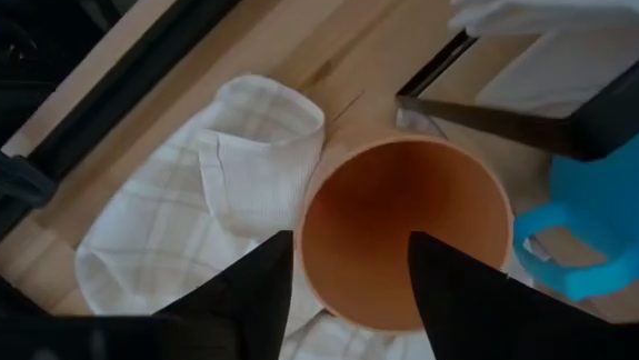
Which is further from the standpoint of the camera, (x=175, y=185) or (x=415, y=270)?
(x=175, y=185)

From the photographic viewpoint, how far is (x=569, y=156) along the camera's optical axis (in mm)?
73

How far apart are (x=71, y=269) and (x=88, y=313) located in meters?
0.04

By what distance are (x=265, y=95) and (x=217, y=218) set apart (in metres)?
0.08

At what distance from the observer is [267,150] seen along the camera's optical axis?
0.21 metres

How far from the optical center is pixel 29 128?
23.6 centimetres

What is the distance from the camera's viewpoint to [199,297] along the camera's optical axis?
0.07 meters

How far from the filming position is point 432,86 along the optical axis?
186 mm

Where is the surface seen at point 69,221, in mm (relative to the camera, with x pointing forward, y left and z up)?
(256, 178, -30)

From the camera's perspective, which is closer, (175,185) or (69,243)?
(175,185)

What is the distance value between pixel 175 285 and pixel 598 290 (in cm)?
23.5

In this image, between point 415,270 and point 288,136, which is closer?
point 415,270

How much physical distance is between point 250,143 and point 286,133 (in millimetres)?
25

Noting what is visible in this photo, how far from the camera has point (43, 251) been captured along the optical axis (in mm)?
265

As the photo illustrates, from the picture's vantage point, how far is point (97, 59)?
223 mm

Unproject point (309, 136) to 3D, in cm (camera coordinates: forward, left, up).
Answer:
(21.8, 0.6, 2.6)

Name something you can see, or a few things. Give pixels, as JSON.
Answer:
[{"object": "orange cup", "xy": [403, 230]}]

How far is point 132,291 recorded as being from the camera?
0.781 ft
